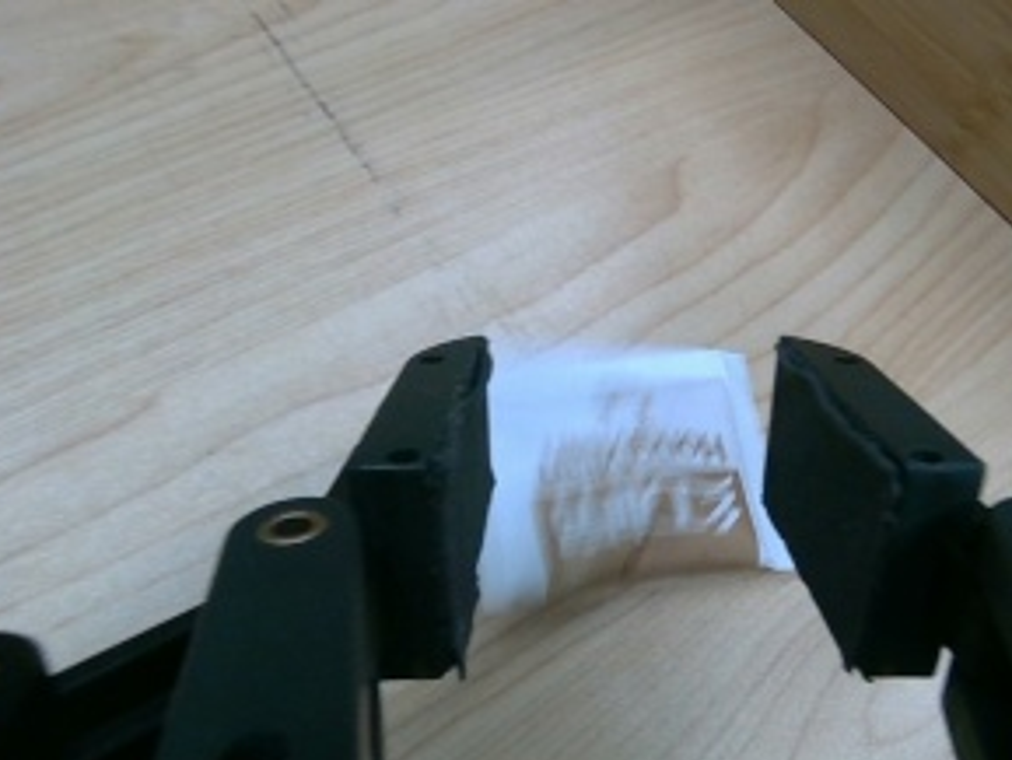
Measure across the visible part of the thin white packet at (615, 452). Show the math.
Physical size ≈ 4.9 cm
Endpoints: (599, 350), (635, 575)
Apparent size = √((635 - 599)² + (575 - 350)²) = 228 px
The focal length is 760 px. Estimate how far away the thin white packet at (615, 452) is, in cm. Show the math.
Depth = focal length × physical size / apparent size = 760 × 4.9 / 228 = 16.3 cm
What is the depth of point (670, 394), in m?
0.165
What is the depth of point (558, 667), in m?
0.139
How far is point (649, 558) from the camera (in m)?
0.150
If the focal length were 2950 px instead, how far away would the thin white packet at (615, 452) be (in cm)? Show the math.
Depth = focal length × physical size / apparent size = 2950 × 4.9 / 228 = 63.4 cm
